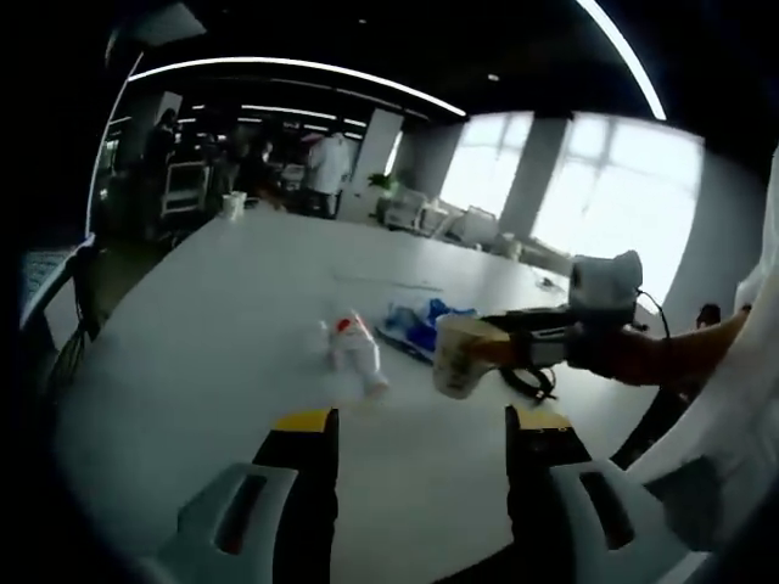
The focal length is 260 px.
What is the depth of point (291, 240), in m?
0.707
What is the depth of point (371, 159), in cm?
511.3
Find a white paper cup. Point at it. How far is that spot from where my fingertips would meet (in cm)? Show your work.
Where the fingertips would meet: pixel (410, 400), depth ≈ 12.4 cm
White paper cup: pixel (458, 371), depth ≈ 25.9 cm
Ahead = object depth - fingertip depth = 25.9 - 12.4 = 13.5 cm
Right of the fingertips ≈ 4.7 cm
Down from the fingertips ≈ 2.3 cm
Straight-line distance = √(ahead² + right² + down²) = √(13.5² + 4.7² + 2.3²) = 14.5 cm
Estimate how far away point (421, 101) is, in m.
4.008
